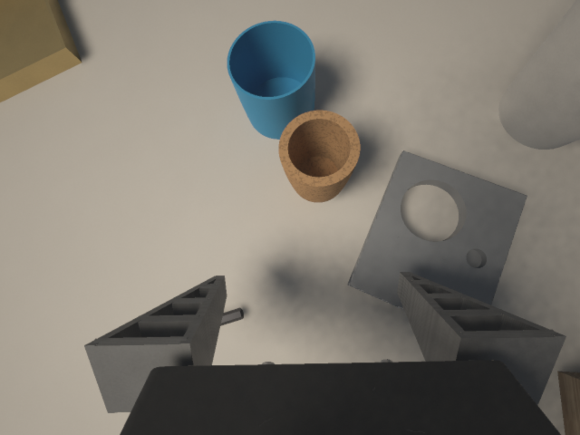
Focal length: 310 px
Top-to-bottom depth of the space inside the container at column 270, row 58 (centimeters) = 4.3
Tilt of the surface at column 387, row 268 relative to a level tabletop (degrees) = 0
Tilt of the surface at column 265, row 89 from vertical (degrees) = 89
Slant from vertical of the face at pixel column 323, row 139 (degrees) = 4
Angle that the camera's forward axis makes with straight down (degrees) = 12
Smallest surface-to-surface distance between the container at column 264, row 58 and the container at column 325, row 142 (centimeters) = 1.1
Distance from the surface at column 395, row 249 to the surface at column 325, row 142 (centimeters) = 7.0
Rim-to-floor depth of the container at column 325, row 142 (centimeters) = 4.1
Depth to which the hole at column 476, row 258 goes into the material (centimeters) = 0.5
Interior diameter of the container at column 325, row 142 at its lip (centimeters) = 2.9
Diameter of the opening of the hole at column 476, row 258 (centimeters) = 1.0
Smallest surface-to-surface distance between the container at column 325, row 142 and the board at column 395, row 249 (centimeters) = 2.3
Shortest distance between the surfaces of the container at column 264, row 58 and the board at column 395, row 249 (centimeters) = 5.8
